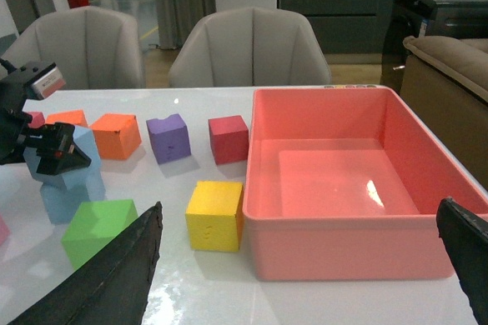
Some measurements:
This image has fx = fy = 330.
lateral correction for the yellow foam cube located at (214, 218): Left.
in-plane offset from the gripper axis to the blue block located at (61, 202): Left: 271 millimetres and down: 226 millimetres.
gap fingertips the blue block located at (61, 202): 436 millimetres.
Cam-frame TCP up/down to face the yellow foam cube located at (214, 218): Down.
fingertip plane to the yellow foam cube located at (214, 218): 205 millimetres.
